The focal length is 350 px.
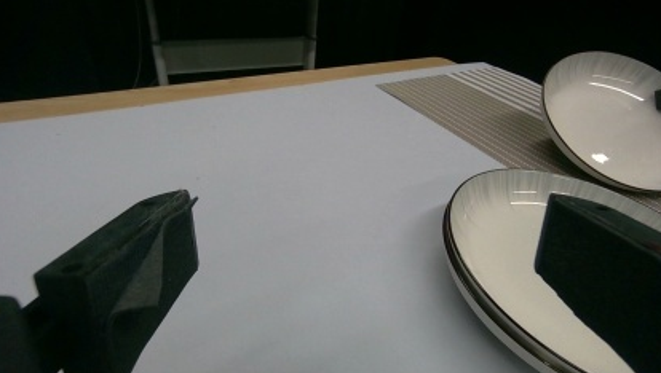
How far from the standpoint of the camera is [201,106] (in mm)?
395

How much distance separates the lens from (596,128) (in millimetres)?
391

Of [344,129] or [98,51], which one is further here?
[98,51]

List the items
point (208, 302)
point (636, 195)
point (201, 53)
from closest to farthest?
point (208, 302)
point (636, 195)
point (201, 53)

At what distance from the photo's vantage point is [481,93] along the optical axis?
1.708ft

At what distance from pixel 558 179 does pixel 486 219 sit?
0.076 meters

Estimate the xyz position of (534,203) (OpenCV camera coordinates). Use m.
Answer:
(0.167, 0.014, 0.283)

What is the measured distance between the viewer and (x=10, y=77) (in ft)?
4.250

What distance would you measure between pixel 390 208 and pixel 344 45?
6.010 feet

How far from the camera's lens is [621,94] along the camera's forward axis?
1.322 ft

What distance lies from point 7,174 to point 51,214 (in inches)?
2.72

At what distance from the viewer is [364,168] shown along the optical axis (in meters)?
0.330

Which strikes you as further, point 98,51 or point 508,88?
point 98,51

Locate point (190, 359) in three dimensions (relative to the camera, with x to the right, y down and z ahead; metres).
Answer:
(-0.070, 0.086, 0.172)

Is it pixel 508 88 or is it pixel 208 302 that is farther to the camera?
pixel 508 88

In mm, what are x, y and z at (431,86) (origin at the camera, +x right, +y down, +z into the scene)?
(152, -150, 521)

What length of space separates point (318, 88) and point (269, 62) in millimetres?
1438

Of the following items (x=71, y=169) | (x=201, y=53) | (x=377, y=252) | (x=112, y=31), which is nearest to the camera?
(x=377, y=252)

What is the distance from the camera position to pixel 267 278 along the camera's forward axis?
0.217m

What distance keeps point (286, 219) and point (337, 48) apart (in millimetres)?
1846

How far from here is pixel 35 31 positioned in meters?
1.252

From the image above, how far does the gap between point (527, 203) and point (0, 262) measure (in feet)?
1.201

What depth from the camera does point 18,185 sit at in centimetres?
25.9
